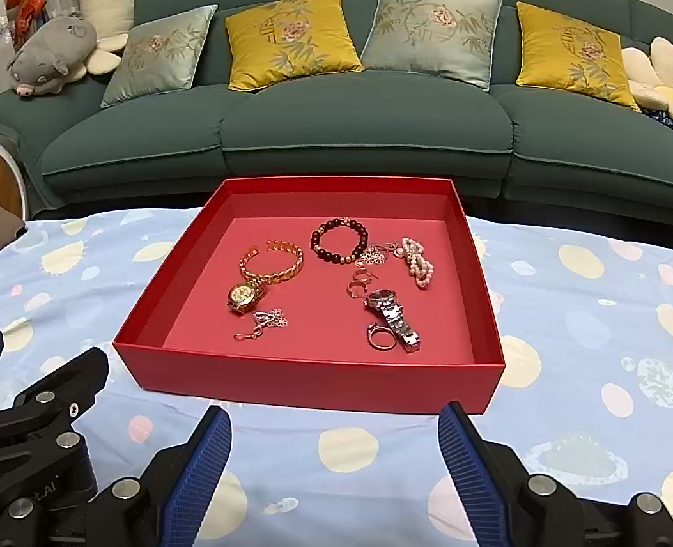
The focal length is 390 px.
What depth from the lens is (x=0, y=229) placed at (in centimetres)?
46.4

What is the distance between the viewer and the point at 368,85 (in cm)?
97.3

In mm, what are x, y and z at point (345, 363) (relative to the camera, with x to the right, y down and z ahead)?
(5, 47, 203)

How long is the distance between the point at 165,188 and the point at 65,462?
1078 millimetres

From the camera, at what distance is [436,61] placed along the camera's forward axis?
1055mm

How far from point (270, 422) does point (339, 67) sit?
1146mm

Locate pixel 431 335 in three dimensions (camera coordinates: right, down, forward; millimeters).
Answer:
(70, 45, 281)

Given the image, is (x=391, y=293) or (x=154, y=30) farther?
(x=154, y=30)

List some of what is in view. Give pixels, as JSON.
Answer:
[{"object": "ring", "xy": [380, 338]}]

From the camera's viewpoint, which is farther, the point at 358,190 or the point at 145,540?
the point at 358,190

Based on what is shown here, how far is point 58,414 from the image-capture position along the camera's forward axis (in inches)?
3.76

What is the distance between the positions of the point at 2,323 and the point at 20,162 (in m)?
1.083

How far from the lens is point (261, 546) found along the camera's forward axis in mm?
166

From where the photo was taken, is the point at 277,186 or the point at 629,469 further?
the point at 277,186

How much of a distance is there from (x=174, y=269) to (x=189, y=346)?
0.214ft

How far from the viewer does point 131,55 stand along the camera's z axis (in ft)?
3.854

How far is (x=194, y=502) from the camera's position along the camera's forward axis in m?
0.078

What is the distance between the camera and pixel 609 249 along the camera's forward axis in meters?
0.356
